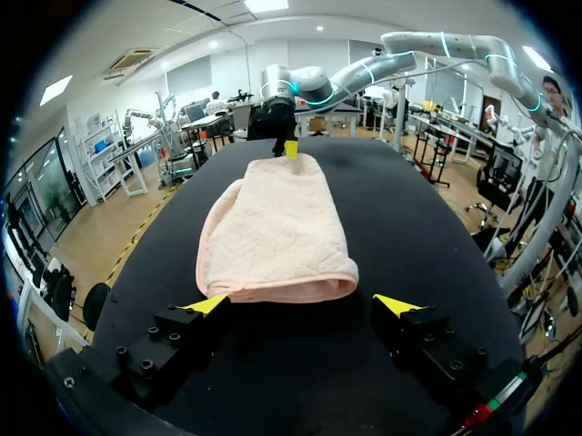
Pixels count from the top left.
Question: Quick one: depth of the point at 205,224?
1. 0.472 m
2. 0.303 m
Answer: 2

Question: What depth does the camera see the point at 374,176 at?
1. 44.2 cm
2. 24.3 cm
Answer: 1

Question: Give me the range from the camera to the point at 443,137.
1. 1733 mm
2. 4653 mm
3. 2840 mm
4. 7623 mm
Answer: 1

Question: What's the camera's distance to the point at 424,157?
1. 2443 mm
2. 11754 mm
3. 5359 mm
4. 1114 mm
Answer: 1

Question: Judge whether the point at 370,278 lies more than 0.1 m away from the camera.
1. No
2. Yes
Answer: 2

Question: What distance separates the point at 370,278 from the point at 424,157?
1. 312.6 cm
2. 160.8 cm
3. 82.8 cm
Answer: 1

